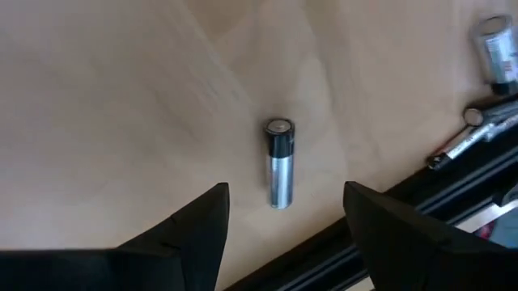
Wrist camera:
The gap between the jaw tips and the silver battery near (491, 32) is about 119 mm.
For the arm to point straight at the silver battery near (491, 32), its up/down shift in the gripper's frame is 62 mm up.
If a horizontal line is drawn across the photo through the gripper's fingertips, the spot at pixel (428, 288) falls below it.
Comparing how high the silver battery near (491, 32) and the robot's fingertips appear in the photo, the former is higher.
